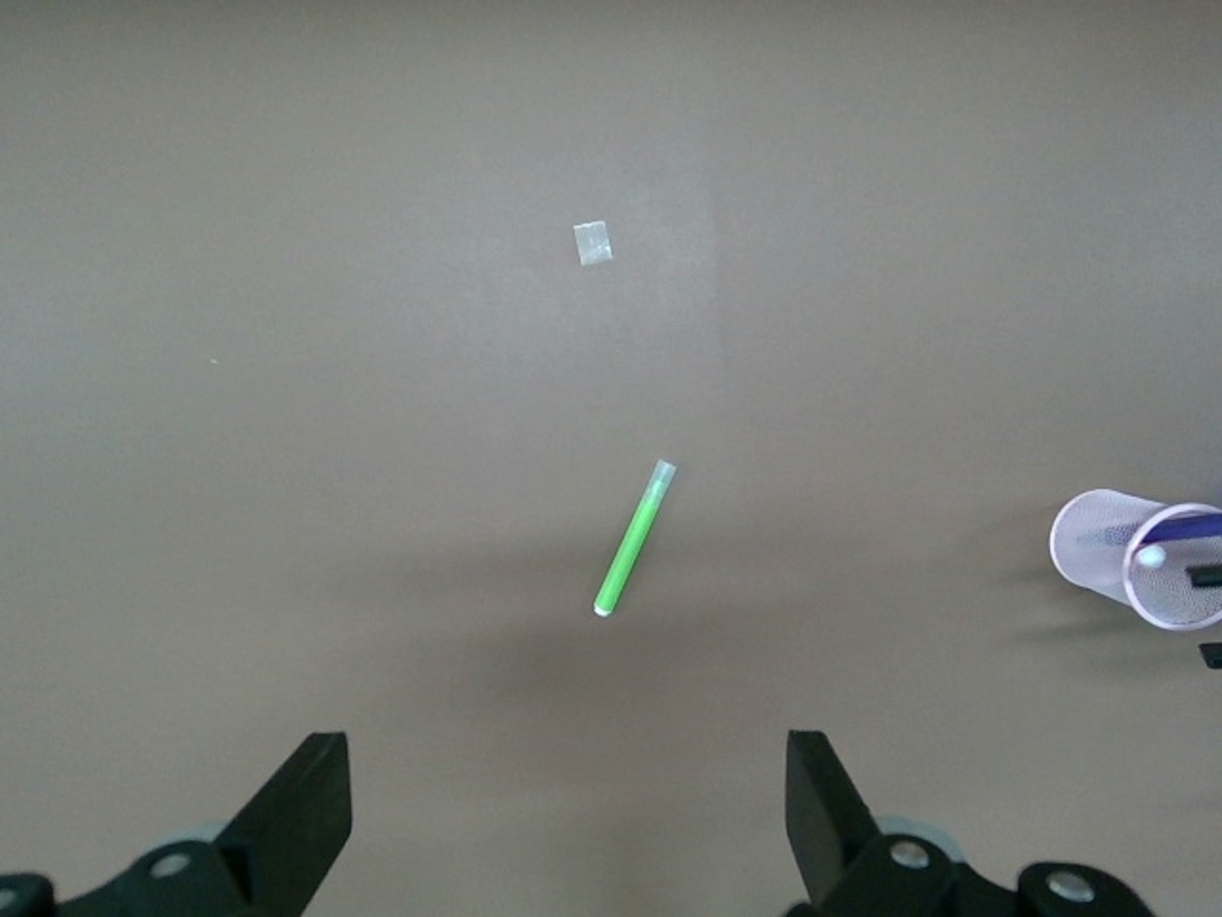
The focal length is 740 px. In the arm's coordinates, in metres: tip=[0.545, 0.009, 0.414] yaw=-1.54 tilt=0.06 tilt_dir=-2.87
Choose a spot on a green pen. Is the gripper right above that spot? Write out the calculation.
Green pen: at (634, 539)
Going straight down, the gripper lands at: (596, 469)
Offset right in the image ≈ 0.028 m
Offset up in the image ≈ -0.055 m
Image right, in the arm's axes = (cos(yaw), sin(yaw)) = (cos(-1.54), sin(-1.54)) = (0.031, -1.000)
Image up, in the arm's axes = (-sin(yaw), cos(yaw)) = (1.000, 0.031)
Move = offset right · image right + offset up · image up = 0.028 · (0.031, -1.000) + (-0.055) · (1.000, 0.031) = (-0.054, -0.030) m
Target = tip + move = (0.545, 0.009) + (-0.054, -0.030) = (0.491, -0.021) m
Length of the move = √((-0.054)² + (-0.030)²) = 0.062 m
Lined up (within 0.02 m)? 0.062 ≥ 0.02, so no
